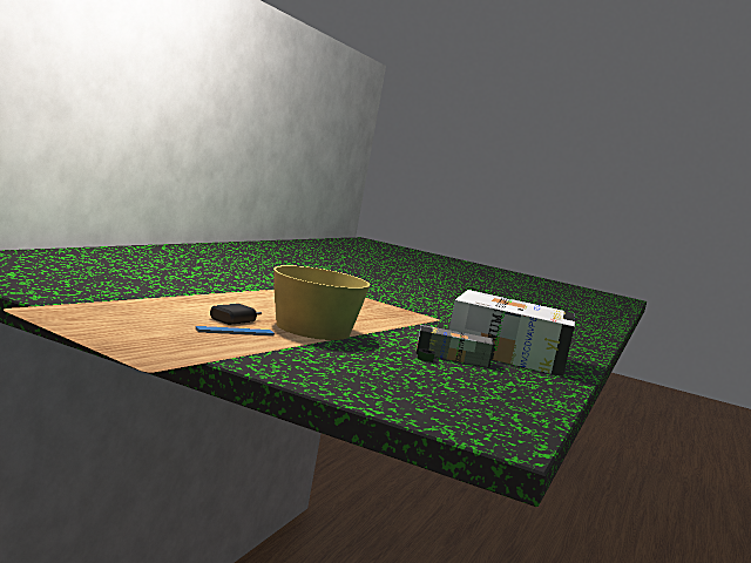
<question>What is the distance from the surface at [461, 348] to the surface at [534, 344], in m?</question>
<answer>About 0.098 m</answer>
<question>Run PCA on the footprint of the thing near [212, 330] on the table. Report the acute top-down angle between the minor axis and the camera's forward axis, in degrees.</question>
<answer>About 28 deg</answer>
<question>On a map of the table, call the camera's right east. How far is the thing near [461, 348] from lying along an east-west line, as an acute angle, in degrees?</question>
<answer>About 4 deg</answer>
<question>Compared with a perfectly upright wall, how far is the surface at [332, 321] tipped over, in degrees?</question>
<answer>About 13 deg</answer>
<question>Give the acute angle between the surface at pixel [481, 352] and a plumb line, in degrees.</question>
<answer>About 0 deg</answer>
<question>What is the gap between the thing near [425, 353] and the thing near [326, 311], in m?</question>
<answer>About 0.088 m</answer>
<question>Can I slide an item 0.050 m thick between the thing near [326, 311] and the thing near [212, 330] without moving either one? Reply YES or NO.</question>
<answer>NO</answer>
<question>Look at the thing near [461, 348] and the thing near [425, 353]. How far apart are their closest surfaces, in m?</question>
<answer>About 0.008 m</answer>
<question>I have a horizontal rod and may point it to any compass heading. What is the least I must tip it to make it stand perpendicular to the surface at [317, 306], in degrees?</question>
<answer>About 12 deg</answer>
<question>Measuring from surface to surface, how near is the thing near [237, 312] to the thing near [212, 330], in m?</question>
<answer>About 0.020 m</answer>
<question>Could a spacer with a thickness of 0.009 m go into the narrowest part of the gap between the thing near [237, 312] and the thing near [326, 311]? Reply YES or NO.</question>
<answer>YES</answer>
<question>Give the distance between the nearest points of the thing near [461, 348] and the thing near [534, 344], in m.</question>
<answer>About 0.013 m</answer>
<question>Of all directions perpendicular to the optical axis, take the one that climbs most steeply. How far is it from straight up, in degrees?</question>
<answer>About 9 deg</answer>
